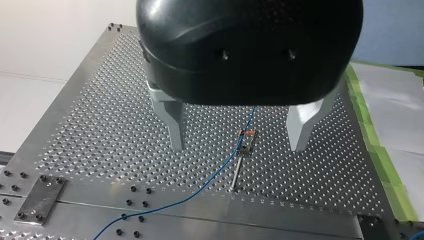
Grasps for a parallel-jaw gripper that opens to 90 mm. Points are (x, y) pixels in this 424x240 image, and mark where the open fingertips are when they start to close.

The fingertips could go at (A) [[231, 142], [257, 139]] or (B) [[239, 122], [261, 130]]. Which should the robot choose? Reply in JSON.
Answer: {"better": "A", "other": "misses"}

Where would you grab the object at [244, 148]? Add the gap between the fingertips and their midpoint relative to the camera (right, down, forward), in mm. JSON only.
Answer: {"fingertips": [[234, 143], [257, 147]], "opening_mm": 42, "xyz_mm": [54, 28, 536]}

